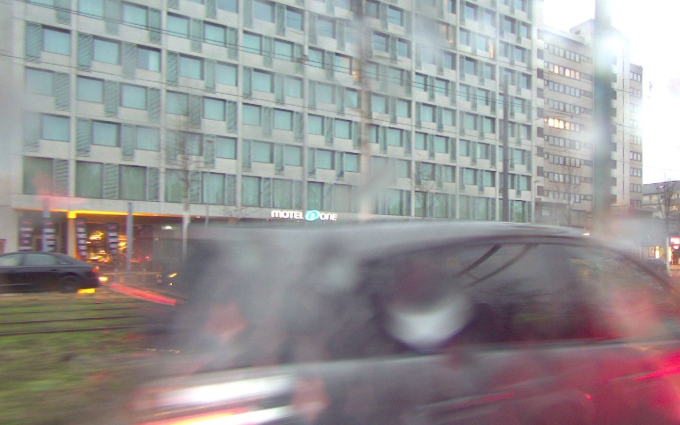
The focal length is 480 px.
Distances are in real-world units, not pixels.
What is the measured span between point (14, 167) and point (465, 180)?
39.1m

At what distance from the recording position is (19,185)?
31.2 m

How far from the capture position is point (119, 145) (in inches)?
1354

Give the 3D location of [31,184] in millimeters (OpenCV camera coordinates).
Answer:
(-20279, -1769, 31887)

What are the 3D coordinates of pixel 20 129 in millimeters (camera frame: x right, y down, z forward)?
(-20602, -5112, 31448)

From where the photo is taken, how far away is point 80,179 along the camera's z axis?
33.3m

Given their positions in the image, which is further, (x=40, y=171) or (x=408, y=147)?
(x=408, y=147)

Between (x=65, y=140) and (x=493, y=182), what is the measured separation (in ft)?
132

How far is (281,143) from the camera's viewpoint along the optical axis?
40.5 meters

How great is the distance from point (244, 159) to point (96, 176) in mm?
10840

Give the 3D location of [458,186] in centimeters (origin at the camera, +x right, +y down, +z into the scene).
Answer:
(1240, -257, 4992)

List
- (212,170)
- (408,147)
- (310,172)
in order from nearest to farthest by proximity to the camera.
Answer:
(212,170) < (310,172) < (408,147)

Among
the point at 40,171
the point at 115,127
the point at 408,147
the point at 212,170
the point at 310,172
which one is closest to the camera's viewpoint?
the point at 40,171

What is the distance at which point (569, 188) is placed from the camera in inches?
1015

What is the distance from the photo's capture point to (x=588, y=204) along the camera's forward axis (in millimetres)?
8803

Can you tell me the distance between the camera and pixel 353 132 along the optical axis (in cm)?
632

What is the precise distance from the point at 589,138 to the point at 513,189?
4744 cm

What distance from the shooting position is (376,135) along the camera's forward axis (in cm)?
636

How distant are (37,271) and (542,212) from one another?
166 feet

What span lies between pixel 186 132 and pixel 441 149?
3682 cm

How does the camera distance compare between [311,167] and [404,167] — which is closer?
[311,167]

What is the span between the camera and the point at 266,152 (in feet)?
131

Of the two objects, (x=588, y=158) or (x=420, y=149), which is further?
(x=420, y=149)
